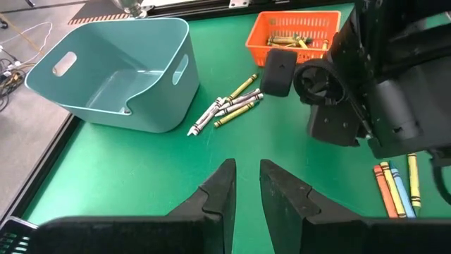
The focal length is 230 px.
To open up the sideways distance to the blue crayon near (395, 173), should the arm shift right or left as seen by the wrist camera? Format: JSON
=> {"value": "left"}
From the point of view of a person staring straight into this camera, is the blue crayon near (395, 173) toward their left or right? Format: JSON
=> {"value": "left"}
